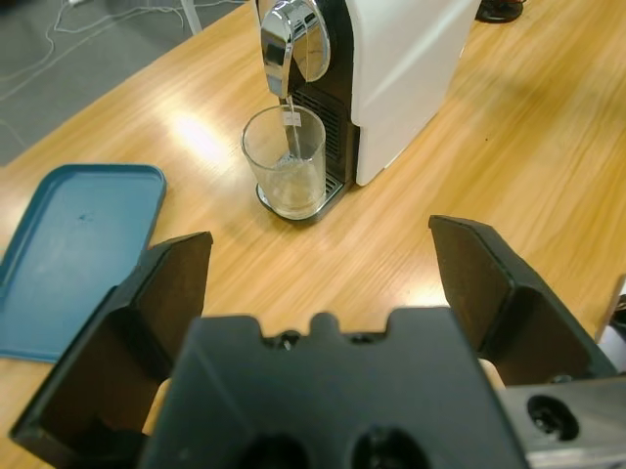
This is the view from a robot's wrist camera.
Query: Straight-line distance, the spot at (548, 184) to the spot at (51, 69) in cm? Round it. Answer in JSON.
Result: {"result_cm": 260}
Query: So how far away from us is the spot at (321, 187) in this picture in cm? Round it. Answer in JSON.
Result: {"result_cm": 28}
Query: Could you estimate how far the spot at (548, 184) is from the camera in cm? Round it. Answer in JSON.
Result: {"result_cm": 34}
